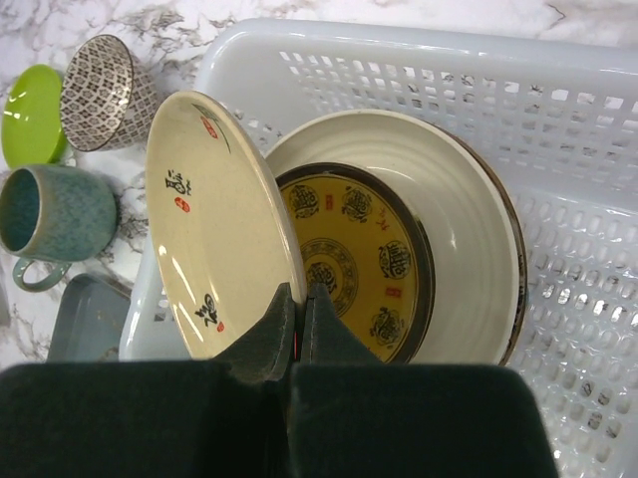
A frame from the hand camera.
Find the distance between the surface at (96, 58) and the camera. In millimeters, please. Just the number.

405

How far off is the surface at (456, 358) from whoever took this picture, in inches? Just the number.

7.8

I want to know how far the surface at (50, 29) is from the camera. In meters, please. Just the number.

0.543

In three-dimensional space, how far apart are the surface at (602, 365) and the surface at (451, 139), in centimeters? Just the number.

16.3

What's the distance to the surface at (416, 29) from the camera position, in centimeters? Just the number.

19.0

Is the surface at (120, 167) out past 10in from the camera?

Yes

